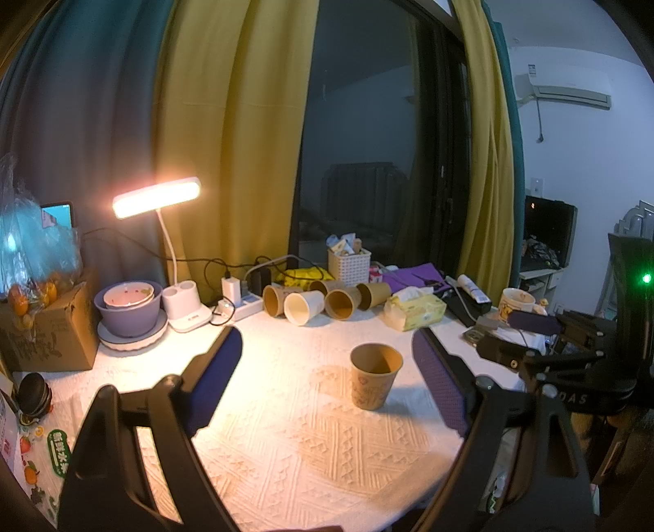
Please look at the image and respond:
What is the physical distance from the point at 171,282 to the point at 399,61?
4.620 feet

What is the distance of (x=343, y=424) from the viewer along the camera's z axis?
0.292 meters

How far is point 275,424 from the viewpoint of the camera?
28.5 centimetres

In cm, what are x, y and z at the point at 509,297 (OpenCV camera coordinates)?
(45.7, 8.1, 49.4)

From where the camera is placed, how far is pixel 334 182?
3.095ft

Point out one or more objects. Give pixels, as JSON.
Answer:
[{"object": "printed sheet", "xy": [57, 448]}]

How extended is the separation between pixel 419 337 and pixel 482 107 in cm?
127.4

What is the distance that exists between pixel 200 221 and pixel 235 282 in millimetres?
164

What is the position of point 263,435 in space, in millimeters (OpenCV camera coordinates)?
(-80, 222, 264)

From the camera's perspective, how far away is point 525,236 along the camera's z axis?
4.297ft

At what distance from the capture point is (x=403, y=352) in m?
0.455

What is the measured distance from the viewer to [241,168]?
0.518 metres

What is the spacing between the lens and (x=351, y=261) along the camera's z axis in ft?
2.232

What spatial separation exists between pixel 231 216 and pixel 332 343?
363 millimetres

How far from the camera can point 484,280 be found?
1.060m

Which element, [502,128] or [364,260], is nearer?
[364,260]

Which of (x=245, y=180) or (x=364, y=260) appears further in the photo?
(x=364, y=260)
